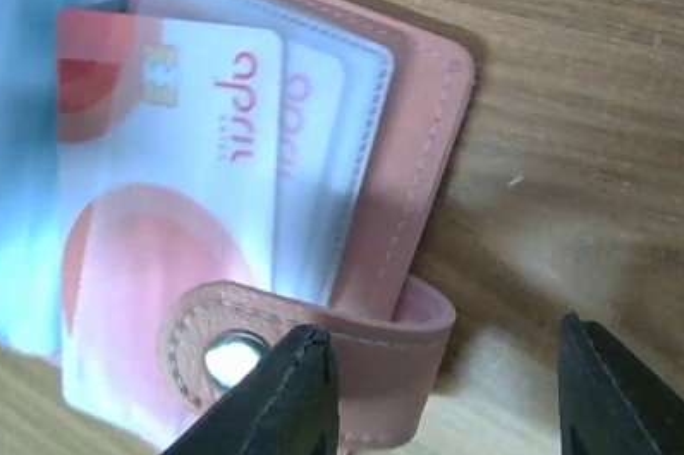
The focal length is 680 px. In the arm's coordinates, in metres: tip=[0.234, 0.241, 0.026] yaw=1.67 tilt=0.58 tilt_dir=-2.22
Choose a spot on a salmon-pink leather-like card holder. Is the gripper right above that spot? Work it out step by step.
Salmon-pink leather-like card holder: pixel (203, 145)
Where the gripper would land: (492, 322)
Gap right in the image ~ -0.051 m
Gap up in the image ~ 0.028 m
Image right, in the arm's axes = (cos(yaw), sin(yaw)) = (cos(1.67), sin(1.67)) = (-0.099, 0.995)
Image up, in the arm's axes = (-sin(yaw), cos(yaw)) = (-0.995, -0.099)
Move = gap right * image right + gap up * image up = -0.051 * (-0.099, 0.995) + 0.028 * (-0.995, -0.099) = (-0.023, -0.054) m
Goal = tip + move = (0.234, 0.241) + (-0.023, -0.054) = (0.211, 0.187) m
Length of the move = sqrt((-0.023)**2 + (-0.054)**2) = 0.059 m
Lined up (within 0.02 m)? 0.059 >= 0.02, so no
